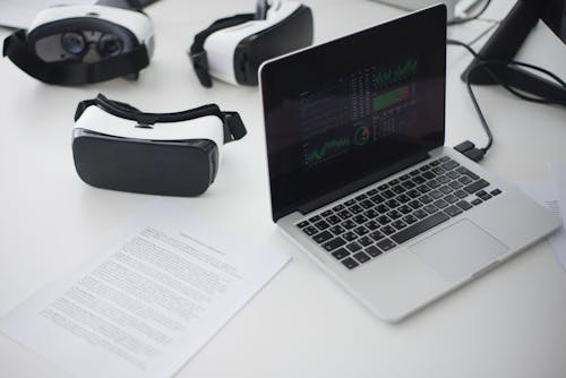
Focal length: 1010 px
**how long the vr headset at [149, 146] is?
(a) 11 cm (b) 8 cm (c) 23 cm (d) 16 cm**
(c)

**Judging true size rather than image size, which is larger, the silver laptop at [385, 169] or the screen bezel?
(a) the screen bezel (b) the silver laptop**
(b)

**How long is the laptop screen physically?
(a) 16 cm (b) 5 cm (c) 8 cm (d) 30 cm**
(d)

